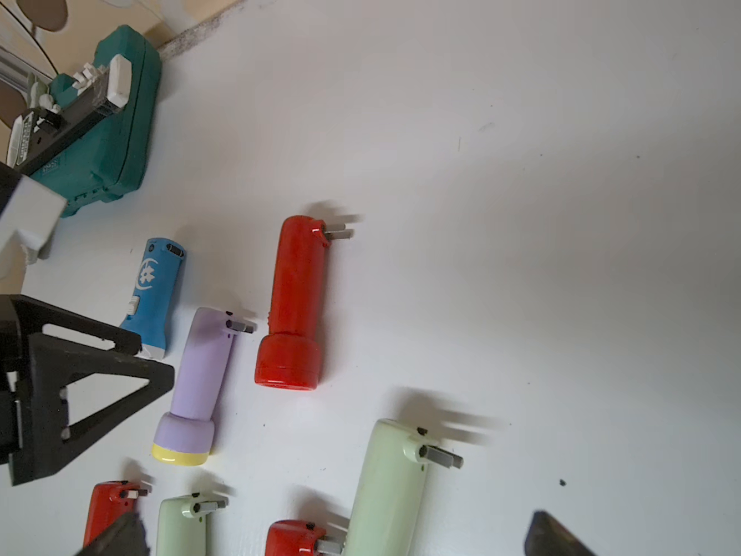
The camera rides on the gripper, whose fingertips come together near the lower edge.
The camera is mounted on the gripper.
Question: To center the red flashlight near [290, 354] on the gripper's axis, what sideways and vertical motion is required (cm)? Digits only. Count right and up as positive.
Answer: -3.2, -4.3

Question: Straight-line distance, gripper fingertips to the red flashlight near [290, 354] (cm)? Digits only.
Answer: 16.8

